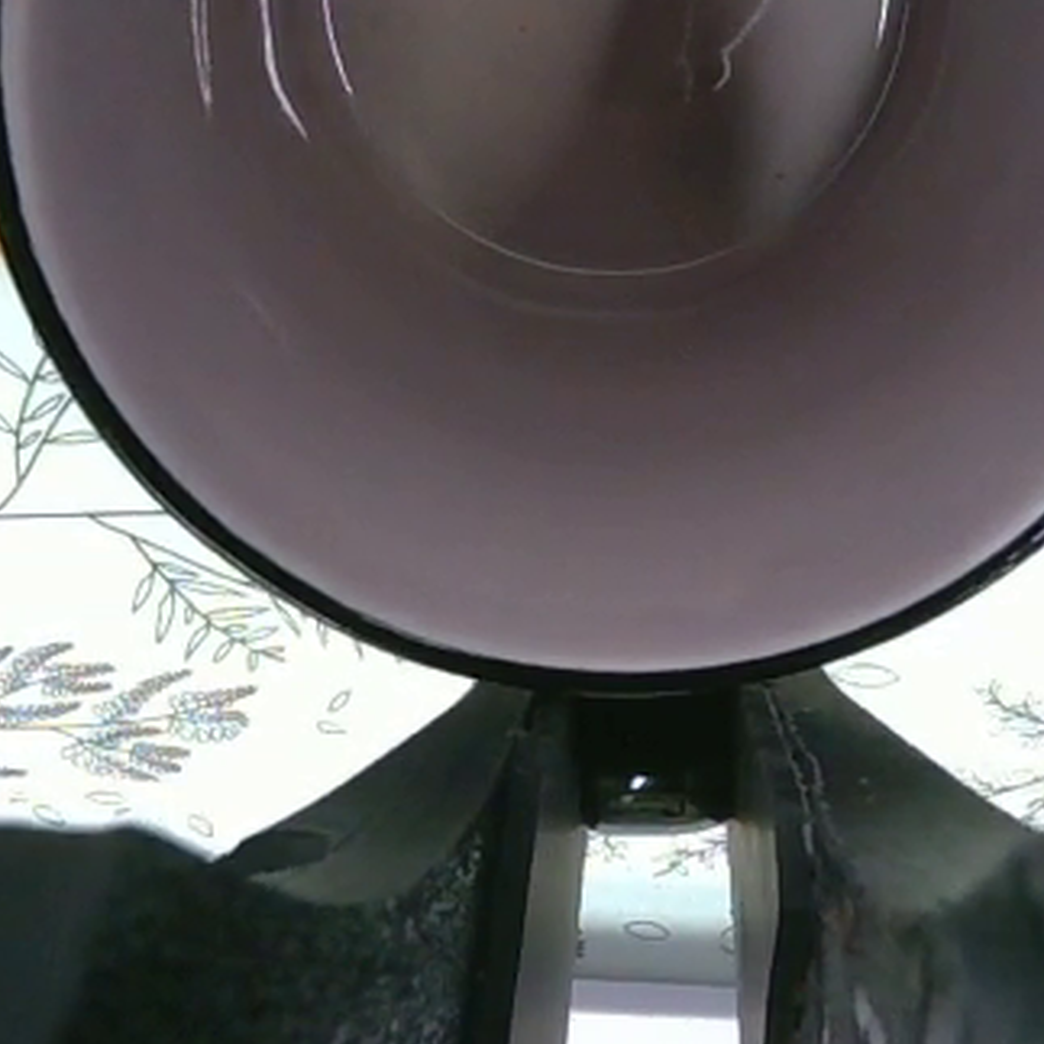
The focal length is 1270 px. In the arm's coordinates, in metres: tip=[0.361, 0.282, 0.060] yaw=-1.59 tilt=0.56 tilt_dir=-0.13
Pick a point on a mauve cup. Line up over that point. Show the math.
Mauve cup: pixel (628, 159)
Going straight down, the gripper lands at: (658, 621)
Error right in the image ~ -0.003 m
Error up in the image ~ 0.052 m
Image right, in the arm's axes = (cos(yaw), sin(yaw)) = (cos(-1.59), sin(-1.59)) = (-0.019, -1.000)
Image up, in the arm's axes = (-sin(yaw), cos(yaw)) = (1.000, -0.019)
Move = error right * image right + error up * image up = -0.003 * (-0.019, -1.000) + 0.052 * (1.000, -0.019) = (0.052, 0.002) m
Target = tip + move = (0.361, 0.282) + (0.052, 0.002) = (0.413, 0.284) m
Length of the move = sqrt(0.052**2 + 0.002**2) = 0.052 m
Lined up already (within 0.02 m)? 0.052 >= 0.02, so no
